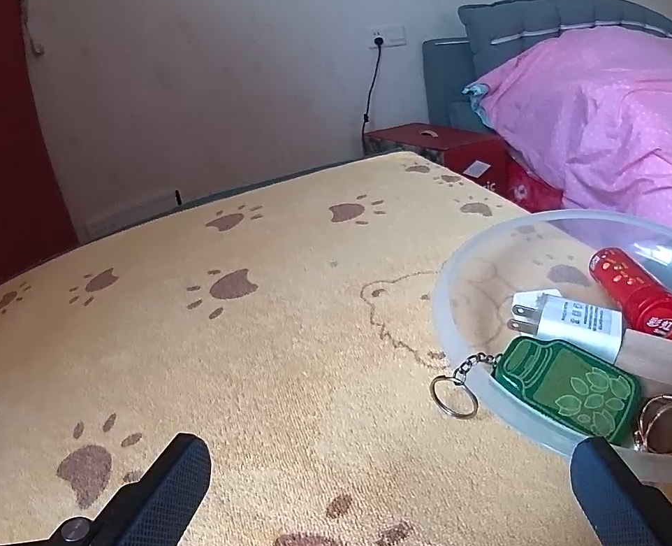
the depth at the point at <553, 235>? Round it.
30cm
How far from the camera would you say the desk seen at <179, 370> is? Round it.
26cm
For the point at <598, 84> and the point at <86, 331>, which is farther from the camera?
the point at <598, 84>
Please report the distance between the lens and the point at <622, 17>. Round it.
162cm
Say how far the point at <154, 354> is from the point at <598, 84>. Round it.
129cm
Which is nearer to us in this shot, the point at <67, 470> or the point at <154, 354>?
the point at <67, 470>
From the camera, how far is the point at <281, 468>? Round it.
19cm
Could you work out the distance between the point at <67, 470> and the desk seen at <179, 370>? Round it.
10cm
